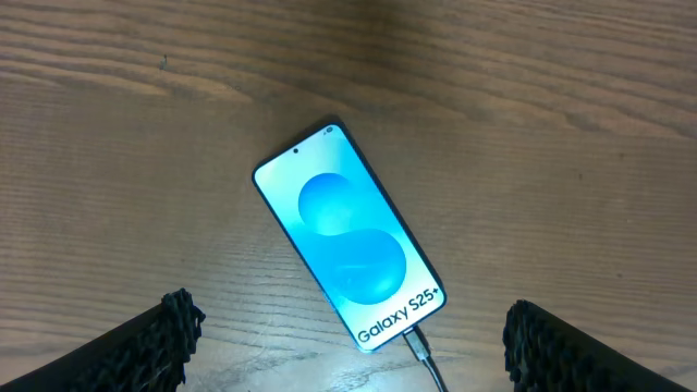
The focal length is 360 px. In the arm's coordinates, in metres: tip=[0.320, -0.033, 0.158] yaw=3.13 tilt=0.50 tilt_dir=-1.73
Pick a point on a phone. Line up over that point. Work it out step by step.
Phone: pixel (325, 196)
Where the gripper would land: (331, 252)
Offset right in the image ≈ -0.005 m
Offset up in the image ≈ 0.039 m
Image right, in the arm's axes = (cos(yaw), sin(yaw)) = (cos(3.13), sin(3.13)) = (-1.000, 0.012)
Image up, in the arm's axes = (-sin(yaw), cos(yaw)) = (-0.012, -1.000)
Move = offset right * image right + offset up * image up = -0.005 * (-1.000, 0.012) + 0.039 * (-0.012, -1.000) = (0.005, -0.039) m
Goal = tip + move = (0.320, -0.033) + (0.005, -0.039) = (0.325, -0.072) m
Distance to move = sqrt(0.005^2 + (-0.039)^2) = 0.039 m
Lined up before moving (within 0.02 m)? 0.039 >= 0.02, so no
